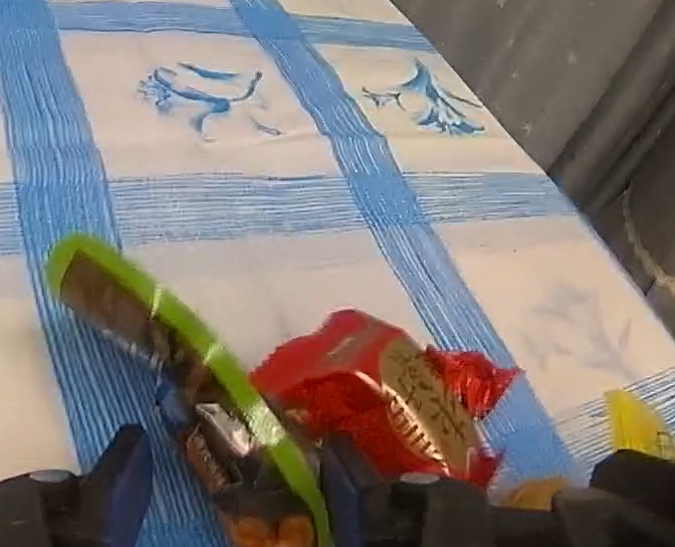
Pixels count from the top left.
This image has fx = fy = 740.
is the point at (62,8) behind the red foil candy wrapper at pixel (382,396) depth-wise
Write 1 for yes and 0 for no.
1

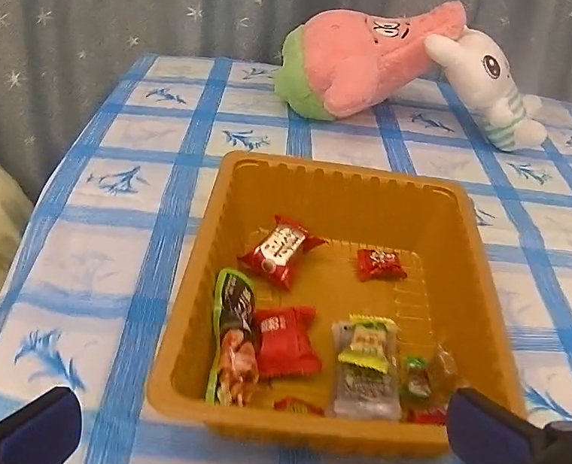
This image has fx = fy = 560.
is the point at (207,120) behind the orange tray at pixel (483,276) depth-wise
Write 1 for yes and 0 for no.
1

